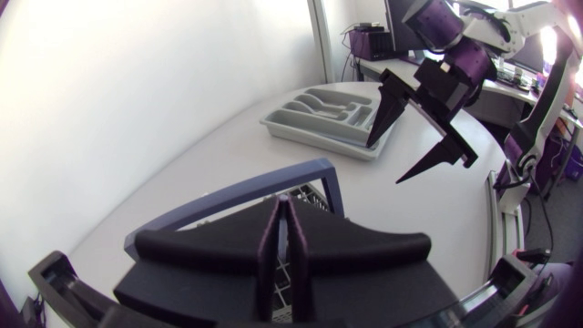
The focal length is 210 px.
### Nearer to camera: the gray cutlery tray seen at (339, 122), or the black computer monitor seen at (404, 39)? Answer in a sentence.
Of the gray cutlery tray seen at (339, 122) and the black computer monitor seen at (404, 39), the camera is closer to the gray cutlery tray.

